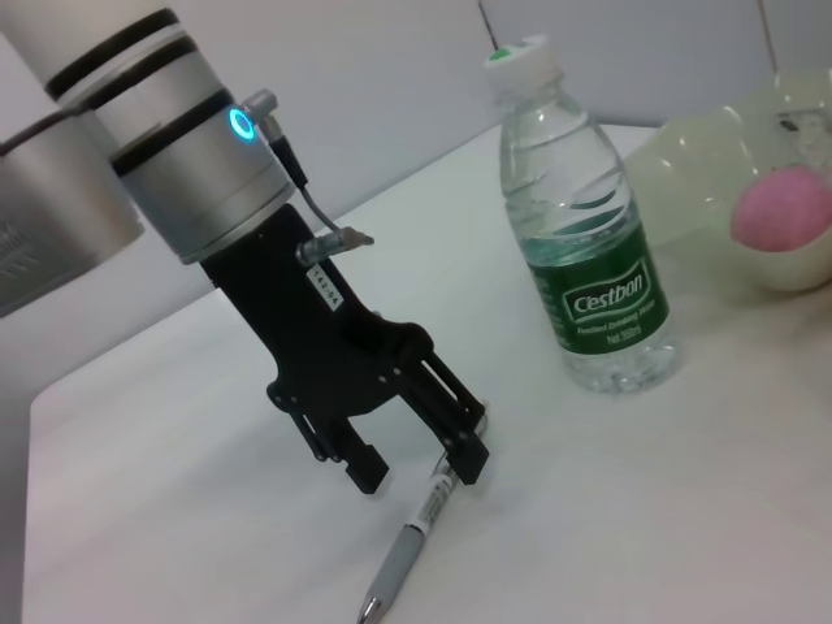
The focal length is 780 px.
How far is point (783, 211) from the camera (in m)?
0.39
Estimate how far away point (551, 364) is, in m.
0.45
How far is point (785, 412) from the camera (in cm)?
34.6
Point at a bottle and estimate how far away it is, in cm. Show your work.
Pixel: (592, 273)
Opposite edges: (518, 44), (630, 391)
Size in the image = √((630 − 518)² + (391 − 44)²) = 365 px
True size ≈ 17.6 cm
Distance from the camera = focal length × true size ÷ size in the image = 780 × 17.6 ÷ 365 = 37.6 cm
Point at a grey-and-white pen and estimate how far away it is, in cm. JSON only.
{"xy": [408, 547], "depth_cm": 35.9}
